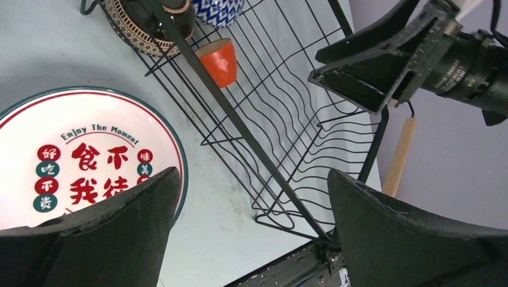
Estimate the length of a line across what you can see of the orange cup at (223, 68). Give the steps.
True size ≈ 6.1 cm
Edges: (211, 42), (231, 83)
Size in pixels = √((231 − 211)² + (83 − 42)²) = 46 px
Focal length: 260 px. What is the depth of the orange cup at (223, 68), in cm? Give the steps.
Depth = focal length × true size / size in pixels = 260 × 6.1 / 46 = 34.5 cm
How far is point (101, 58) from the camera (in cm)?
31.9
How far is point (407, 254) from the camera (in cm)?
7.1
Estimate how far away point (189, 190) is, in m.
0.37
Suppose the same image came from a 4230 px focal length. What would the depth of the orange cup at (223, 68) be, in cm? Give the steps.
Depth = focal length × true size / size in pixels = 4230 × 6.1 / 46 = 560.9 cm
